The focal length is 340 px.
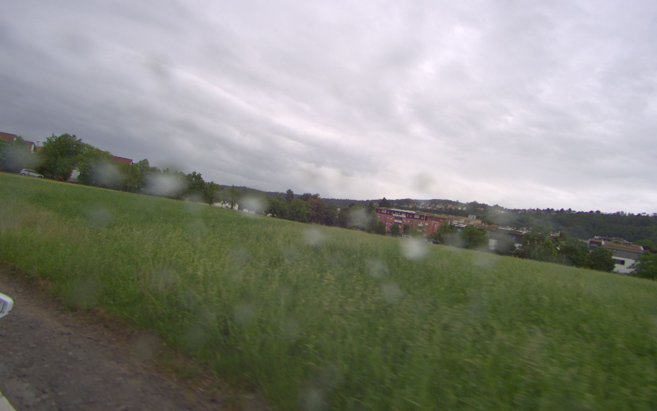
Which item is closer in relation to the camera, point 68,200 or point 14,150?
point 68,200

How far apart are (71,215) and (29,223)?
2415mm

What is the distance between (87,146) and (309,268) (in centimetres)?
9237

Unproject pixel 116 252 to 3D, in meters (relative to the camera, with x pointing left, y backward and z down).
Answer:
(3.45, -5.46, 0.59)

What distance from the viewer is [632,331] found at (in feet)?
15.5

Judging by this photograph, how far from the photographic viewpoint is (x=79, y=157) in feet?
251

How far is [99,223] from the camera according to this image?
928cm

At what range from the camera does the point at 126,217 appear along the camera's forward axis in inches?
408

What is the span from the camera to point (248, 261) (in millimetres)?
7231

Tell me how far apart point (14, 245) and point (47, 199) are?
393 inches

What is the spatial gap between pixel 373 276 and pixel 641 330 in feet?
13.4

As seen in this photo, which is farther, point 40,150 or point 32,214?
point 40,150

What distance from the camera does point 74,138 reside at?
77983 millimetres

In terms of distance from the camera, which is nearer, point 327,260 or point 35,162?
point 327,260

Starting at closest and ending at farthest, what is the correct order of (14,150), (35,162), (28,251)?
(28,251) → (35,162) → (14,150)

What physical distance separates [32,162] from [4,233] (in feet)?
294

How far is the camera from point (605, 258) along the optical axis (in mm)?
76691

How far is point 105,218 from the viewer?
10389mm

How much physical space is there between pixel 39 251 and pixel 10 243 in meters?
0.55

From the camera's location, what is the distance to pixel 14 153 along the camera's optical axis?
7767 cm

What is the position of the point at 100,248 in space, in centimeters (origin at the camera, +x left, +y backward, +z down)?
(403, -591, 56)

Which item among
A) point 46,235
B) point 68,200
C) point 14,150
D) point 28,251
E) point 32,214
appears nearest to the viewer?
point 28,251

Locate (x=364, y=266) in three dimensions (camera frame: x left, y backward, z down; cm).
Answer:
(-85, -826, 123)
